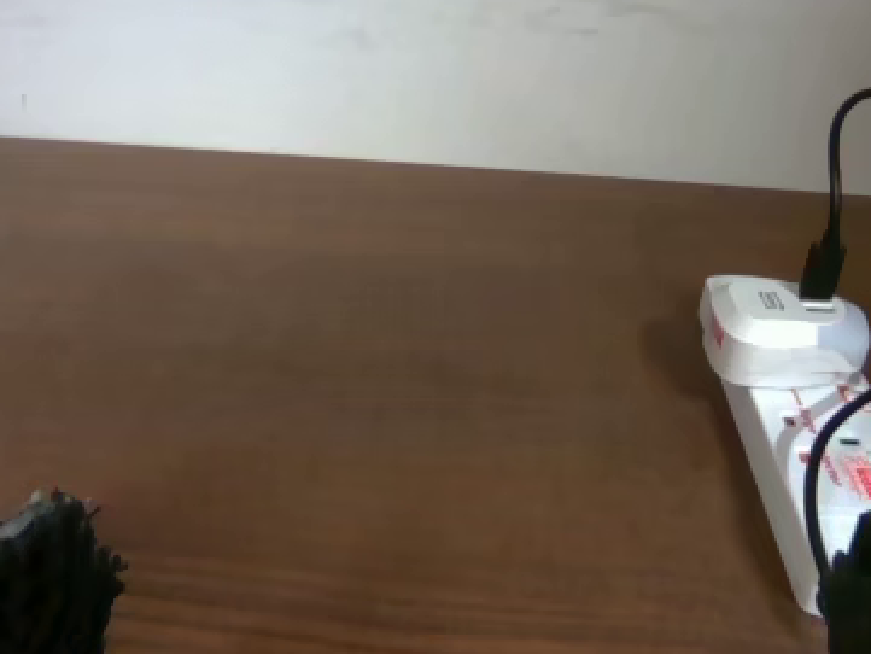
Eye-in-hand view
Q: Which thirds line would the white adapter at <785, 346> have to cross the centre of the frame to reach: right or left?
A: left
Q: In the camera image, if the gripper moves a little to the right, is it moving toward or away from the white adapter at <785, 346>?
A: toward
